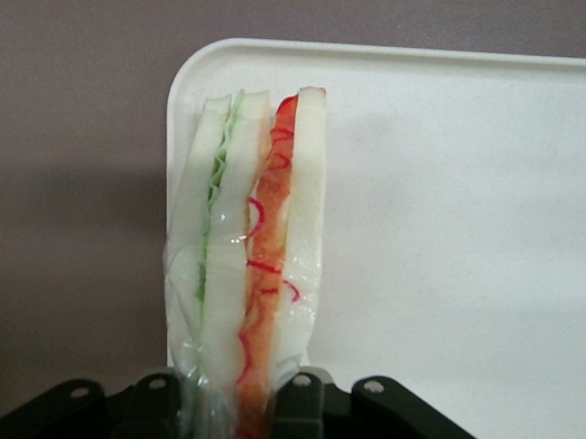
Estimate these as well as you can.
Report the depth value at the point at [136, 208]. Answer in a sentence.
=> The point at [136, 208] is at a depth of 0.229 m.
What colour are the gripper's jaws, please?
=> Black
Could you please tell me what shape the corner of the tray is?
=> The corner of the tray is rounded.
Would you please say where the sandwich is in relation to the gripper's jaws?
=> The sandwich is between the gripper's two jaws.
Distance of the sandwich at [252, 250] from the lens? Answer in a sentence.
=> The z-distance from the camera to the sandwich at [252, 250] is 0.149 m.
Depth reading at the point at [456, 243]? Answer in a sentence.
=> The point at [456, 243] has a depth from the camera of 0.231 m.
